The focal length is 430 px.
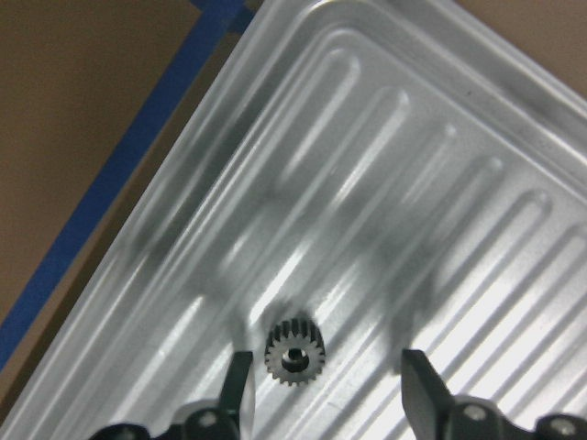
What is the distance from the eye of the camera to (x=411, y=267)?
14.9cm

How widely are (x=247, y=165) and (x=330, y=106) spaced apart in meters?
0.034

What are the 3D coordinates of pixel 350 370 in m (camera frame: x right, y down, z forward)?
(0.020, 0.056, 0.157)

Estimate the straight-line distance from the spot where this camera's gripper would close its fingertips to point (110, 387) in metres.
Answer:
0.084

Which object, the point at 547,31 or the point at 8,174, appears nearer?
the point at 547,31

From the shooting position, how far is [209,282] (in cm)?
15.5

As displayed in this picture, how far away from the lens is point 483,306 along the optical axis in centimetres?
15.0

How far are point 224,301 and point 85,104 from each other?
8.5 centimetres

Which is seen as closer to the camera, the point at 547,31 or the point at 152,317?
the point at 547,31

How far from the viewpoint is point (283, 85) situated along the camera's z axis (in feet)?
0.464

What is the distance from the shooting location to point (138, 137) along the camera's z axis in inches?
5.90

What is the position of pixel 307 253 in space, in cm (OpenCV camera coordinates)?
(0.4, 1.2, 15.1)

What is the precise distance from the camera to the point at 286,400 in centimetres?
16.1

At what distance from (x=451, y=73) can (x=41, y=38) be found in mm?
139

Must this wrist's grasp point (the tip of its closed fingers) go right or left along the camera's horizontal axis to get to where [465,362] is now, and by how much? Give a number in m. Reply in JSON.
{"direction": "right", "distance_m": 0.050}

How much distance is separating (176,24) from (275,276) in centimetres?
9.2

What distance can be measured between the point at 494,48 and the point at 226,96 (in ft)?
0.289

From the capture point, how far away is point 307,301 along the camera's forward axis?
6.04 inches

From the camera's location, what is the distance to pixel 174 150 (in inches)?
5.82

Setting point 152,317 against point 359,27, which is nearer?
point 359,27

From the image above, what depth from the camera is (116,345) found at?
0.161 meters

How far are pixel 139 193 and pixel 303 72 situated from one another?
0.234 ft

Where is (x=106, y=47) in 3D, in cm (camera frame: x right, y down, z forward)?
(-6.4, -5.9, 14.5)

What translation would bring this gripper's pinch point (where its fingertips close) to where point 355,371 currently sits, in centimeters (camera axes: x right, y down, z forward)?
(1.0, -0.2, -0.3)
